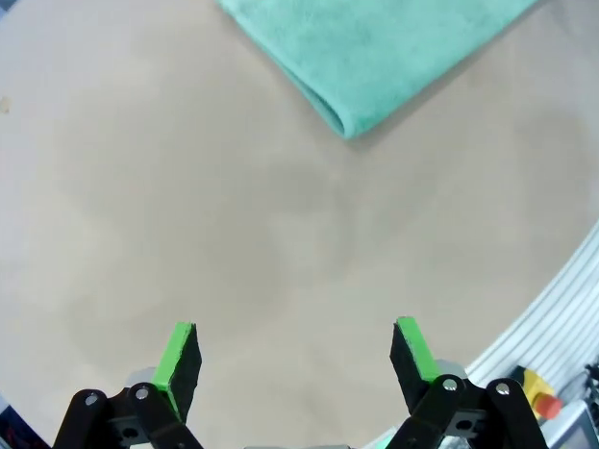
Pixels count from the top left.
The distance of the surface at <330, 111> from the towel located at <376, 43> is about 2.9 inches.
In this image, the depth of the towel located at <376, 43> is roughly 10.1 inches.
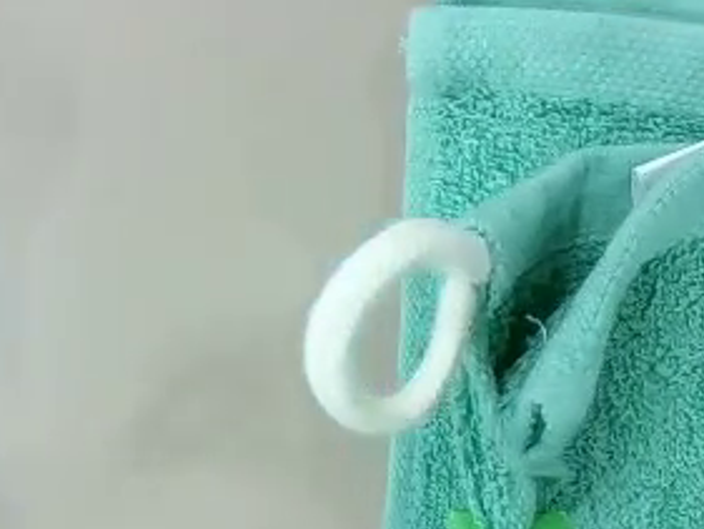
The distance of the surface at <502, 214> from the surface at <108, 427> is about 5.8 inches.
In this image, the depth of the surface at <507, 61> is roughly 7.2 inches.
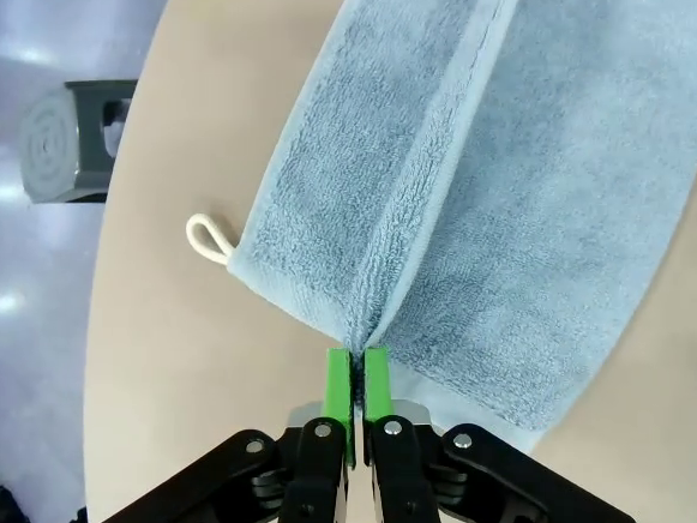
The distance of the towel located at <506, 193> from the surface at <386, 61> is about 3.1 inches.
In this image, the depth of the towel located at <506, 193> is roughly 7.0 inches.
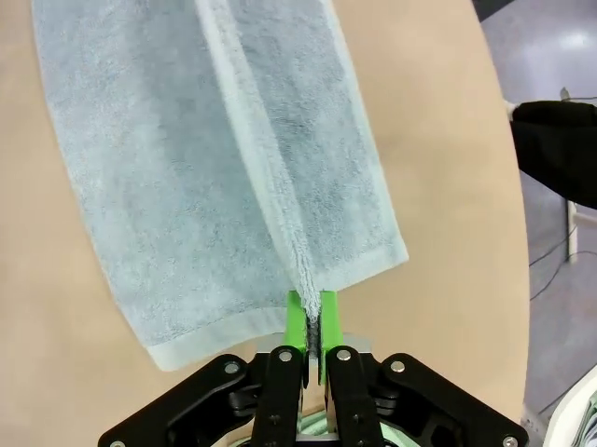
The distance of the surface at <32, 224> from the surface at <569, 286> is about 83.6 inches.
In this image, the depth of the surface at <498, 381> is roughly 10.7 inches.
